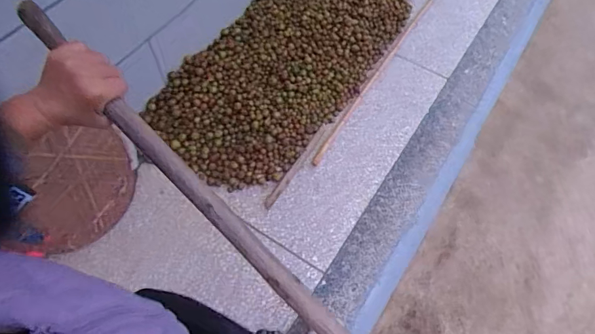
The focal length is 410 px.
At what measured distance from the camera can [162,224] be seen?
1.408 m

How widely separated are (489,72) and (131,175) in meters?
1.512

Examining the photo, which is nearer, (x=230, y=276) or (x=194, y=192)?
(x=194, y=192)

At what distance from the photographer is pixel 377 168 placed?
5.044ft

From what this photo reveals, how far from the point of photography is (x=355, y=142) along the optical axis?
5.213 feet

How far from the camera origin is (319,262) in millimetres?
1368

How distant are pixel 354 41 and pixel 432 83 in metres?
0.375

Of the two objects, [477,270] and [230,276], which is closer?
[230,276]

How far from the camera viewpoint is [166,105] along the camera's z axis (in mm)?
1550

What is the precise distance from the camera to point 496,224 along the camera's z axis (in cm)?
161.3

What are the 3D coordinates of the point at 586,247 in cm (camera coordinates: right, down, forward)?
(110.7, 30.8, 157.7)

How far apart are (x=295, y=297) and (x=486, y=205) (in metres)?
1.384

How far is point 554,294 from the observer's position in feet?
4.895

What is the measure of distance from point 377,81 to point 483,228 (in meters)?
0.723

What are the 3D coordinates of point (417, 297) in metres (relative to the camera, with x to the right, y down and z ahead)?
(0.428, 0.465, 1.462)

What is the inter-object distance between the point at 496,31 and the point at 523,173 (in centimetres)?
68.2

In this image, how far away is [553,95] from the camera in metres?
1.944

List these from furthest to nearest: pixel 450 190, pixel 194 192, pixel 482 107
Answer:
pixel 482 107 > pixel 450 190 > pixel 194 192

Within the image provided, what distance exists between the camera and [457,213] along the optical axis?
1.596 meters

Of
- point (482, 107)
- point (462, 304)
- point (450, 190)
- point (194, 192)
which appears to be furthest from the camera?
point (482, 107)

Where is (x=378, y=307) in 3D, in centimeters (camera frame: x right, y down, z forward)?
(27.9, 48.4, 141.5)

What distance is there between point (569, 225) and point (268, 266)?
5.206ft
